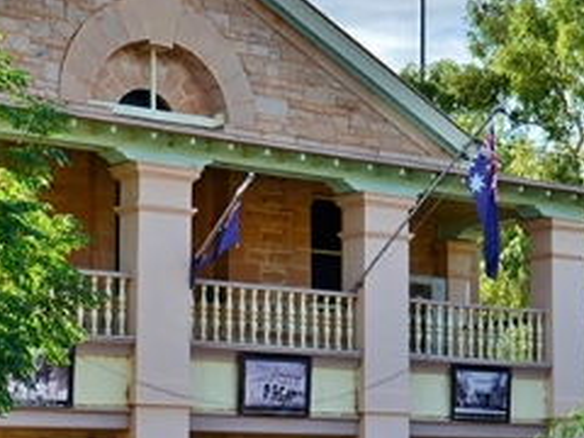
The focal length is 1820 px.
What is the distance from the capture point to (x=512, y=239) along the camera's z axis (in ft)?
123

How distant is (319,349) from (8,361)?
817 centimetres

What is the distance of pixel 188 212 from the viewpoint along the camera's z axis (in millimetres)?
20616

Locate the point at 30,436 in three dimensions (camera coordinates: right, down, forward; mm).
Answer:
(-3175, 2643, 22100)

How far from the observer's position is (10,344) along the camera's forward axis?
14.1 meters

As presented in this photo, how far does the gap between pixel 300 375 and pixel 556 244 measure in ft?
14.4

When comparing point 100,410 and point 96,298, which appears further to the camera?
point 100,410

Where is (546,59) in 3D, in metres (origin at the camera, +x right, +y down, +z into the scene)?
(5.02, -3.14, 36.01)

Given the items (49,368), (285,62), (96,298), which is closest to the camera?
(96,298)

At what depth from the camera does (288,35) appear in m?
23.1

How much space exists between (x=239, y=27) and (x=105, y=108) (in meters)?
2.65

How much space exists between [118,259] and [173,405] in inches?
101

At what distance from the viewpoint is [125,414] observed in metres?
20.2

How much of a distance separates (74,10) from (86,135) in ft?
7.53

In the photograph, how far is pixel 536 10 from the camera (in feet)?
118

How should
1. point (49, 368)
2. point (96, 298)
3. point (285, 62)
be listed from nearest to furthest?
point (96, 298) → point (49, 368) → point (285, 62)

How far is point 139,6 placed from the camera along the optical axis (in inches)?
862

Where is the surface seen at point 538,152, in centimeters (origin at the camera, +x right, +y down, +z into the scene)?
(481, -130, 3553)

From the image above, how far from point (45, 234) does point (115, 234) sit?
7.06 m

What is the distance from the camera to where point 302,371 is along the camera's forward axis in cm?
2151

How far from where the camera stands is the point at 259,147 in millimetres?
21033

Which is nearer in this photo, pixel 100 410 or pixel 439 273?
pixel 100 410
